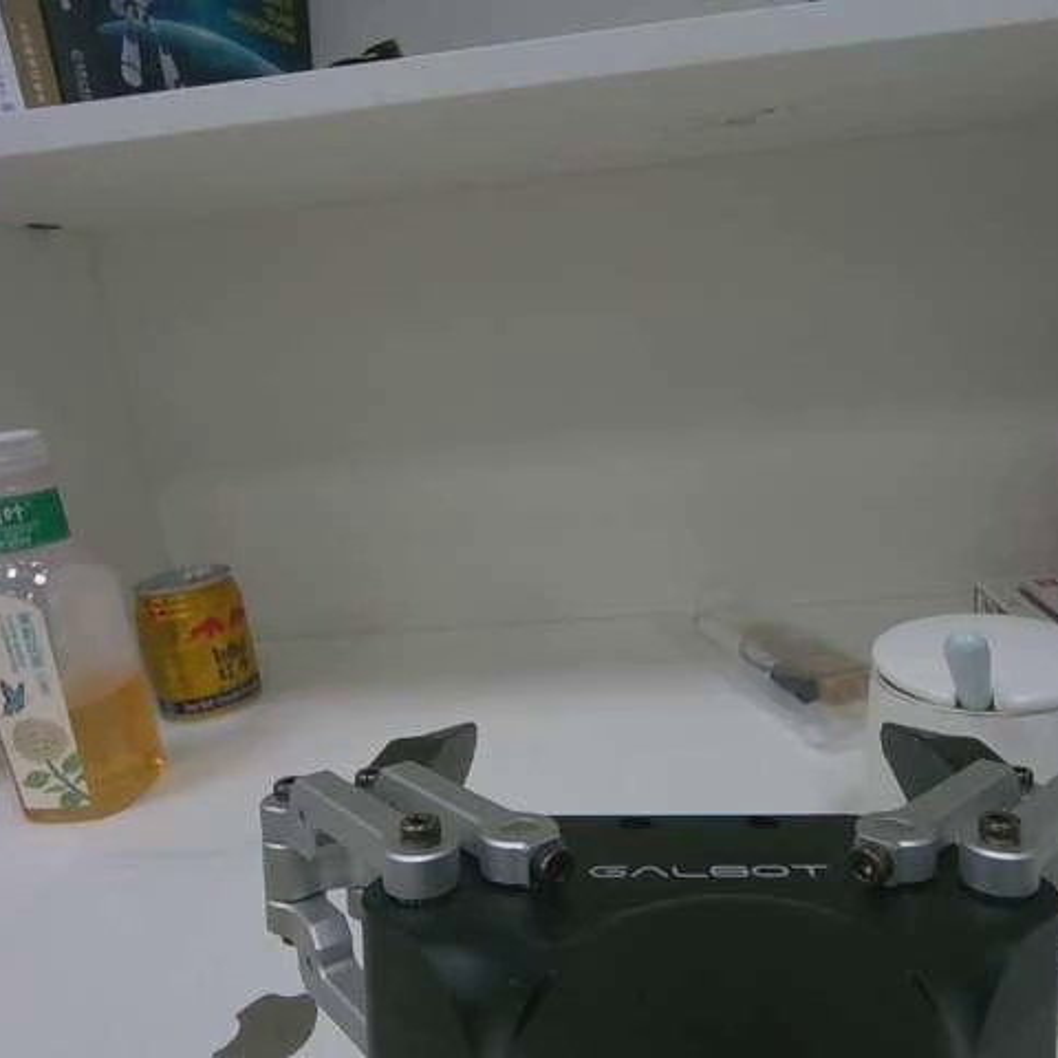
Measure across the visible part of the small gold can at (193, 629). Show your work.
Real span ~ 9.8 cm
Edge pixels: (176, 568), (216, 710)
Span in pixels = sqrt((216 - 176)**2 + (710 - 568)**2) = 148 px
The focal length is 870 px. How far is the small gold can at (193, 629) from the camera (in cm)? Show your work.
Distance = focal length * real span / span in pixels = 870 * 9.8 / 148 = 57.6 cm
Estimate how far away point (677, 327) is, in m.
0.616
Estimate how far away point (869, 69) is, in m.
0.391
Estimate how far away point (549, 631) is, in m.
0.665
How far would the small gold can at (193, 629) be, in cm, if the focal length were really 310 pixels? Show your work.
Distance = focal length * real span / span in pixels = 310 * 9.8 / 148 = 20.5 cm
